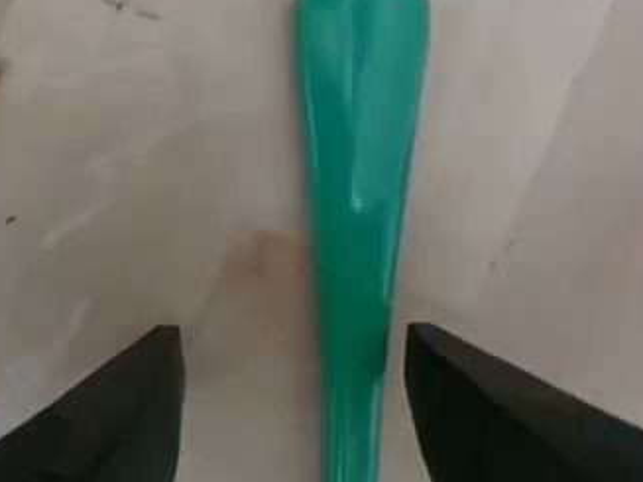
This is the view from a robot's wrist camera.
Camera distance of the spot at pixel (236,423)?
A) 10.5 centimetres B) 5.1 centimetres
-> A
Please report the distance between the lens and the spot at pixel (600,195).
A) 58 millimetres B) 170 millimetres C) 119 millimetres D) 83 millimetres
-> C
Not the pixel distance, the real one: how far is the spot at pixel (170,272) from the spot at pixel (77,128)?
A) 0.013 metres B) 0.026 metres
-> B
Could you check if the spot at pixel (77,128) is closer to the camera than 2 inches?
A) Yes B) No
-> B
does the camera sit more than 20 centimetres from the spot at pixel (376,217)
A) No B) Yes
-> A
